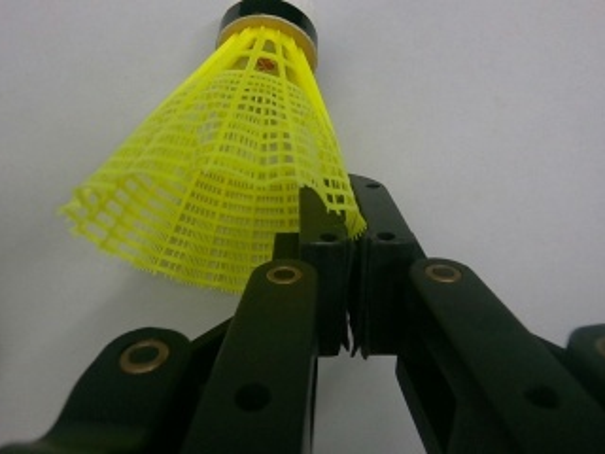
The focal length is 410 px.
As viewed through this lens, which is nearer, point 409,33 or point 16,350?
point 16,350

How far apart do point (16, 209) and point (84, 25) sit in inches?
2.28

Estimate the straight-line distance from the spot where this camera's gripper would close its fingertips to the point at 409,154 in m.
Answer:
0.037

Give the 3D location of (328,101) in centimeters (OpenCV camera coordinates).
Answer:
(0.8, -3.9, 12.7)

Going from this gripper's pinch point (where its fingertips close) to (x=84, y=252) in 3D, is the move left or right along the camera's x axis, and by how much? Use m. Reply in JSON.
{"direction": "left", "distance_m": 0.065}

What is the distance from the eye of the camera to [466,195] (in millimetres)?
126

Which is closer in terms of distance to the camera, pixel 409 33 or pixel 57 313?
pixel 57 313

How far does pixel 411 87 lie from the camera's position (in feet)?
0.430

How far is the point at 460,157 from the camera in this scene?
128 millimetres

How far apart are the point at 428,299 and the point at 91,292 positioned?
0.088m

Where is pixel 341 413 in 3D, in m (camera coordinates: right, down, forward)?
(0.011, 0.051, 0.112)

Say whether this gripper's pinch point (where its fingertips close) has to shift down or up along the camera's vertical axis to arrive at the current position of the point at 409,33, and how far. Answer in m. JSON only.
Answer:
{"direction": "up", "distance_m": 0.060}

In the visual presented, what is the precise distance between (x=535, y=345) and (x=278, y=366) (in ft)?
0.124

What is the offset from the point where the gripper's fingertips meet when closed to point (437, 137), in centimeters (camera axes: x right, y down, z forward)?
(3.6, -2.4, 2.1)

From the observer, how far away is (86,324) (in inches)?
4.28

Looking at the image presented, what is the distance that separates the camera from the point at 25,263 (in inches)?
4.32

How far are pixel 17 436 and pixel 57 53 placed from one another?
10.4cm

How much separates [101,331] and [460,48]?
5.52 inches

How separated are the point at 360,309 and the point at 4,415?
0.093 m

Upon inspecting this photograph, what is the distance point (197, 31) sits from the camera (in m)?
0.127

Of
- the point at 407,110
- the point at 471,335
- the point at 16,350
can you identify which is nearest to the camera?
the point at 471,335

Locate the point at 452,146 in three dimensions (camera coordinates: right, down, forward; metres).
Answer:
(0.048, -0.026, 0.129)

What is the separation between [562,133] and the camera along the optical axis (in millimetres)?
134

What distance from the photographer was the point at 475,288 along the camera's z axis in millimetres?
73

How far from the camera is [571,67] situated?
0.456ft

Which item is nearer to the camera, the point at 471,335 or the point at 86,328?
the point at 471,335

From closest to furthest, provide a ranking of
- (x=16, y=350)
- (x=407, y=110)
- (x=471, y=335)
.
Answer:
(x=471, y=335) < (x=16, y=350) < (x=407, y=110)
